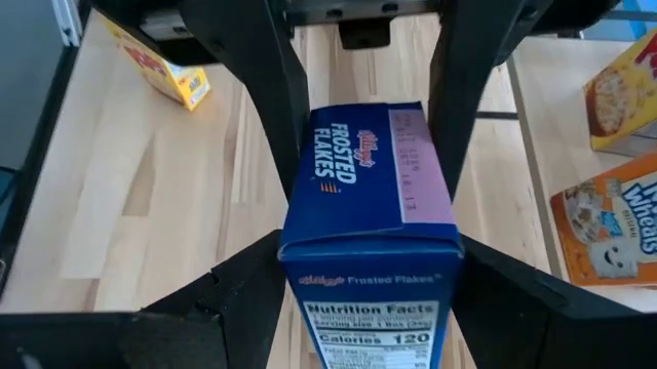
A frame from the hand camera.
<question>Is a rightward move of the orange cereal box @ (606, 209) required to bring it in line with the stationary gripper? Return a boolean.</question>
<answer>False</answer>
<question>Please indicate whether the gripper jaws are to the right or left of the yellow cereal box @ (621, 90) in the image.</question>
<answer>Left</answer>
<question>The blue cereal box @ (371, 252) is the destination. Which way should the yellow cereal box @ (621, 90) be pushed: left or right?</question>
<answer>Left</answer>
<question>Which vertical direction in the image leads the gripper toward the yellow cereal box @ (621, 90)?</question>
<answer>Up</answer>
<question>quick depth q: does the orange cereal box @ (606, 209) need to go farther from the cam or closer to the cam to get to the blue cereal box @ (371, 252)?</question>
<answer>Closer</answer>
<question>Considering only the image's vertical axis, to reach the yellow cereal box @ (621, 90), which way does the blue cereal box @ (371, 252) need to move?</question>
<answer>Up</answer>
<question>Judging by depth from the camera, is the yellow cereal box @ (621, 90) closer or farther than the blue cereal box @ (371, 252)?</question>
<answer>Farther</answer>
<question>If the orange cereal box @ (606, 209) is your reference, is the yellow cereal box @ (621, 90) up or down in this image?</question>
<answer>Up</answer>
